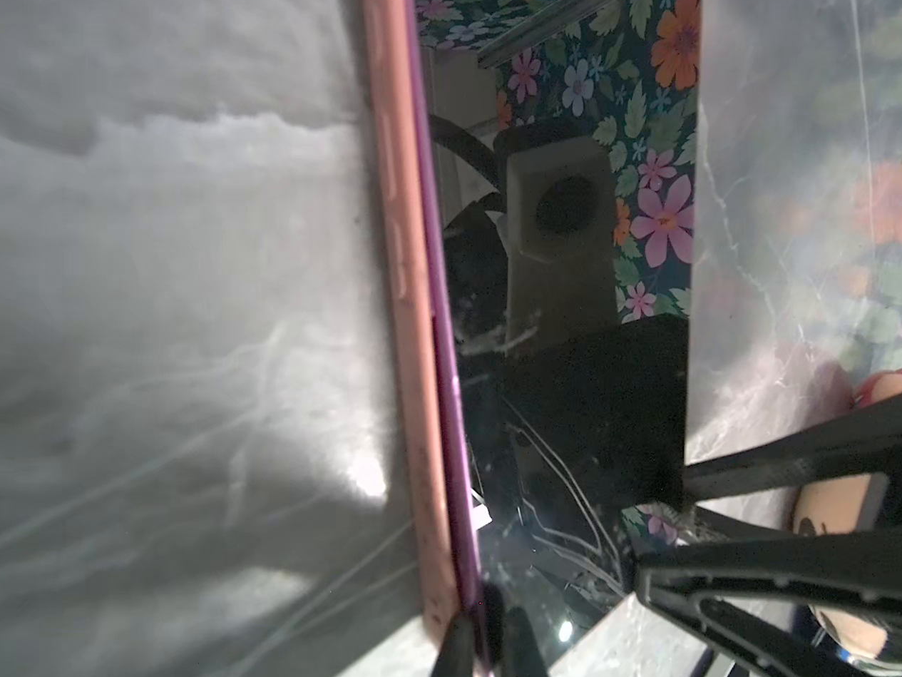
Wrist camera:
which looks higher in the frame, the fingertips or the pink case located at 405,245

The pink case located at 405,245.

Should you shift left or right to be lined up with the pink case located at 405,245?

Left.

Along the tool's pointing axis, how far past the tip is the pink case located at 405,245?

Around 1.6 cm.

